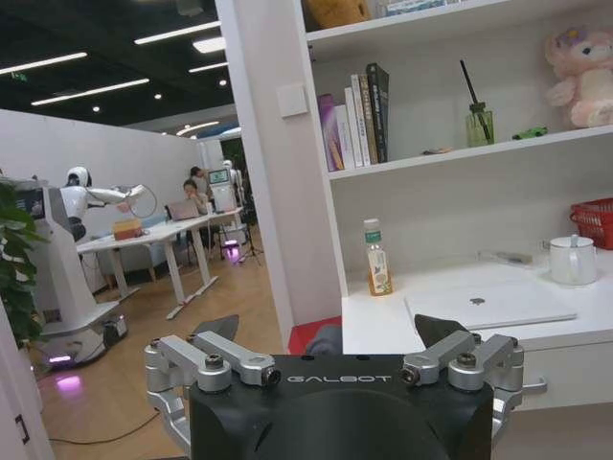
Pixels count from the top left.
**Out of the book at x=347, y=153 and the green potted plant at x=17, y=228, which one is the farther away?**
green potted plant

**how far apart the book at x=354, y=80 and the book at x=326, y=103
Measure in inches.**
3.7

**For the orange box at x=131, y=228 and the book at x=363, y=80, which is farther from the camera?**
orange box

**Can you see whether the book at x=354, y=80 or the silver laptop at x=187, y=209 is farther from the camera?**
silver laptop

